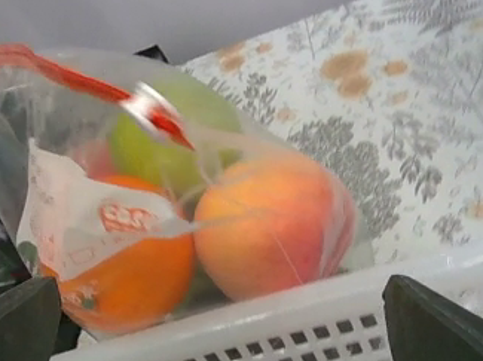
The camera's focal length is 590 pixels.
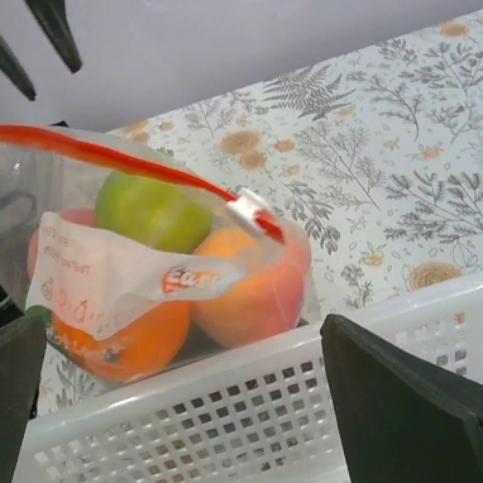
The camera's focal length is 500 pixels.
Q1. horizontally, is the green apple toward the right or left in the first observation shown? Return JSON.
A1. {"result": "left"}

